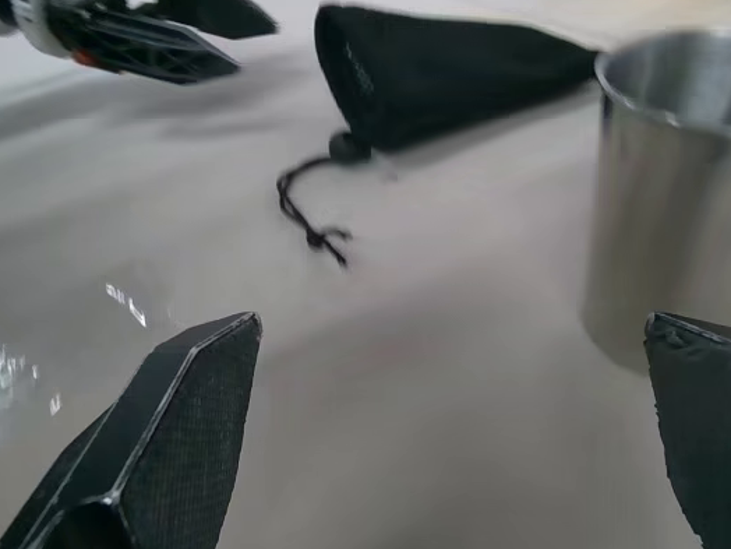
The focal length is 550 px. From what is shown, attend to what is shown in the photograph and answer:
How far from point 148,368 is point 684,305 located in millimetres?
128

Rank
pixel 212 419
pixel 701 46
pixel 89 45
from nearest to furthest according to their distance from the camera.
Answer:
pixel 212 419 → pixel 701 46 → pixel 89 45

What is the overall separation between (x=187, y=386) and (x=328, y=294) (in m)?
0.12

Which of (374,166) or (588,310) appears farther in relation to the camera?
(374,166)

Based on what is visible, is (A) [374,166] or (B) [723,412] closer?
(B) [723,412]

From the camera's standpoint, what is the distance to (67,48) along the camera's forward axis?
0.30m

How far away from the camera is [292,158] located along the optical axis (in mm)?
270

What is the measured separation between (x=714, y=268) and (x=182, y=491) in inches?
5.01

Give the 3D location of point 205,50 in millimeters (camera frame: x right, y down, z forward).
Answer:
(-87, -123, 303)

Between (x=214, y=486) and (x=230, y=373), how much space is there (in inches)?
0.68

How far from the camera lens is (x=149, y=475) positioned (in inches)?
2.44

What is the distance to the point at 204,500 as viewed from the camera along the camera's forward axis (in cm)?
7.3

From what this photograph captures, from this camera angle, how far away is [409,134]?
26.8 centimetres

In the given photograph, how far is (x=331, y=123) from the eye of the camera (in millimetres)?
295

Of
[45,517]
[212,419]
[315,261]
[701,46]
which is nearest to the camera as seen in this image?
[45,517]

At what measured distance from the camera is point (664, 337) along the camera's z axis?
0.09m

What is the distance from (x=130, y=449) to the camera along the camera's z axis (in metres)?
0.06

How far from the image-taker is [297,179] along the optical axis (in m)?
0.26

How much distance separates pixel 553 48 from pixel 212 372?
11.48 inches

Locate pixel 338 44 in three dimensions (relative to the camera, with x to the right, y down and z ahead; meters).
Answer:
(-0.013, -0.115, 0.272)

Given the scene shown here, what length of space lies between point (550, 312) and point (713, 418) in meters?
0.10

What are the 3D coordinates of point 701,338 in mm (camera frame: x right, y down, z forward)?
(50, 10, 79)

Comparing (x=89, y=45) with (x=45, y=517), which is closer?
(x=45, y=517)
